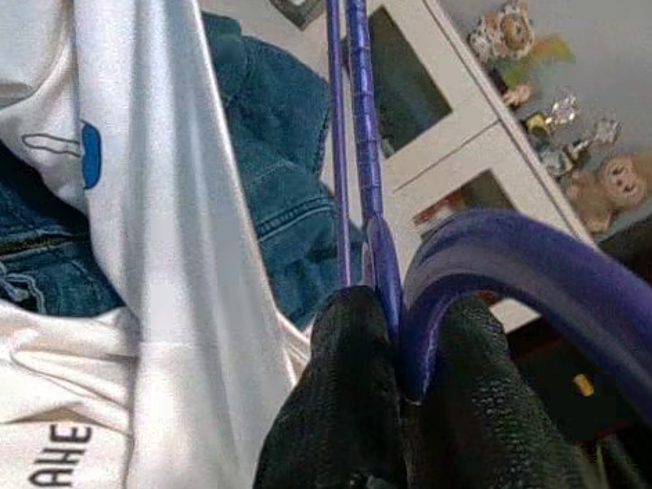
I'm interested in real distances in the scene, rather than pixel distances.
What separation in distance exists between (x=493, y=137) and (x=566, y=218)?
8.06 inches

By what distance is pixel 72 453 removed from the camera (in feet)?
0.764

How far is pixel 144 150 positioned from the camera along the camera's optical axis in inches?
9.85

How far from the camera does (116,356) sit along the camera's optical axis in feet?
0.887

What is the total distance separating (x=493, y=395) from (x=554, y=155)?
1085mm

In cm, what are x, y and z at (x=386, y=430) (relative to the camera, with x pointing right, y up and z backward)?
(0.7, -2.1, -6.2)

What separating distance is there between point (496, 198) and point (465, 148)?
0.375 feet

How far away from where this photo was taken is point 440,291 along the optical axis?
0.205 feet

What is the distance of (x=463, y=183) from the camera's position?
3.575 feet

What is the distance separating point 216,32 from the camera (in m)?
0.447

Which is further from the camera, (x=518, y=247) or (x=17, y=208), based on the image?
(x=17, y=208)

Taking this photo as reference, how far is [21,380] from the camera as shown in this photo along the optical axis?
9.06 inches

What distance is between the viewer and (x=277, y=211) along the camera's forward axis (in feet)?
1.217

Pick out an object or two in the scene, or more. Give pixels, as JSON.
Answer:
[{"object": "purple bar", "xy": [357, 111]}]

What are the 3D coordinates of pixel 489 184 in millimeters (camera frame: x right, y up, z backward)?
(319, 116, -1084)

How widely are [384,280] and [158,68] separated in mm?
189

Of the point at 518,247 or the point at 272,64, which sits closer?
the point at 518,247

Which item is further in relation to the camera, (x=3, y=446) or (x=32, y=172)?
(x=32, y=172)
